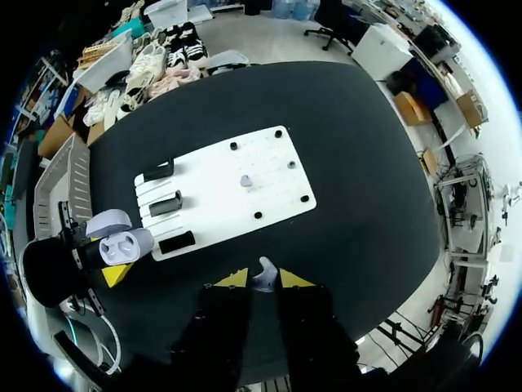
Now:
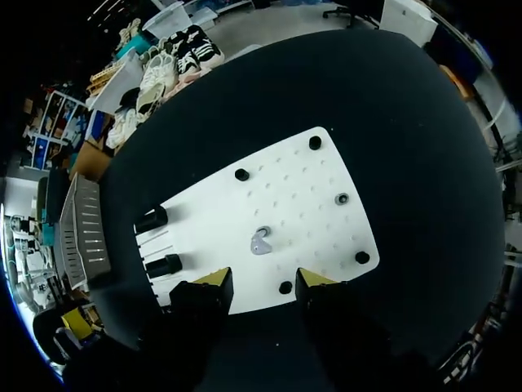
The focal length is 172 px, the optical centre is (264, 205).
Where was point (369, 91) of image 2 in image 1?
[317, 108]
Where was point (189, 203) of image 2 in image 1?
[191, 162]
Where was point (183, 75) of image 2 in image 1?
[171, 69]
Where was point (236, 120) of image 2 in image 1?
[230, 114]
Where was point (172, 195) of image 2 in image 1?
[176, 157]
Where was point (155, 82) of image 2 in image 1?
[144, 69]
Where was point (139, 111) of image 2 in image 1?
[127, 93]
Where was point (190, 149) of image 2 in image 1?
[194, 127]
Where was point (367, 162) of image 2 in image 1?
[308, 148]
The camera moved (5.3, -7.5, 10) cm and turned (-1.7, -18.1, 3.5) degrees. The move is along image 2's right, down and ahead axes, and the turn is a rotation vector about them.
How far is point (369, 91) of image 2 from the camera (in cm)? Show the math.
In image 1: (317, 108)
Lens distortion: too large to triangulate
Depth by eye ≈ 15.8 cm
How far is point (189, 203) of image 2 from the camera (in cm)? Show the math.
In image 1: (191, 162)
Lens distortion: too large to triangulate
Depth by eye ≈ 19.1 cm
